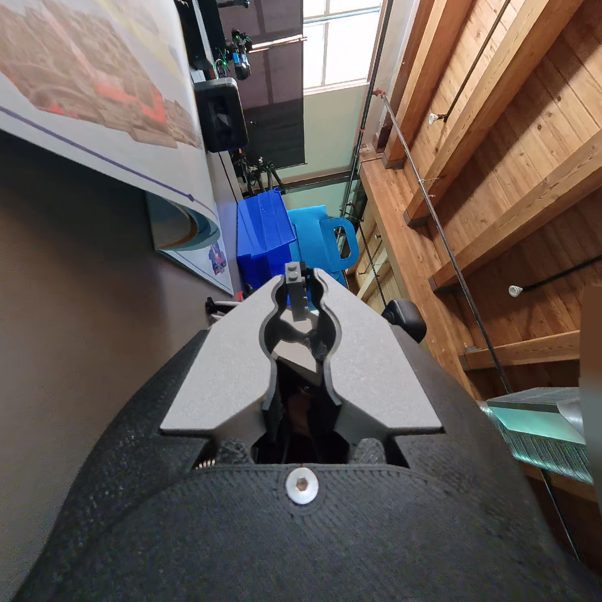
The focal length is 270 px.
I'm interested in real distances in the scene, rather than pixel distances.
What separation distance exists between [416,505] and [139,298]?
0.125 m

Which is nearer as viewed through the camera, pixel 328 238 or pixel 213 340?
pixel 213 340

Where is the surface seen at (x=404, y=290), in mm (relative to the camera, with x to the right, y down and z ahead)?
(1662, -165, 4347)

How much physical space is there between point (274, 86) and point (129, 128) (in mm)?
4513

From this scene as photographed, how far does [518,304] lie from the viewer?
3.016 metres

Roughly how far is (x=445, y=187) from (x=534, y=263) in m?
1.601

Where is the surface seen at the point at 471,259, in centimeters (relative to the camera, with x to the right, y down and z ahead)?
(201.4, -49.3, 320.3)

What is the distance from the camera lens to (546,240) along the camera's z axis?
2.562 m

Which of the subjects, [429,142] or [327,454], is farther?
[429,142]

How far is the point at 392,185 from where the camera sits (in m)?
4.763

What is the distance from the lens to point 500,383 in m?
3.575

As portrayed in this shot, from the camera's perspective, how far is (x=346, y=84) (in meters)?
3.920

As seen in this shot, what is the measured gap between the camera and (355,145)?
194.54 inches

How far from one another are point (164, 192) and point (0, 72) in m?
0.044

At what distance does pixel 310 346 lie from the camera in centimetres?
26.6

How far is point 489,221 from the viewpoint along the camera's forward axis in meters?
3.198

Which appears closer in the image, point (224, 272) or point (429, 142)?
point (224, 272)

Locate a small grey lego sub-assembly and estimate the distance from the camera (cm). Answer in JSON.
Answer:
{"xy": [295, 289], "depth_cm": 14.0}
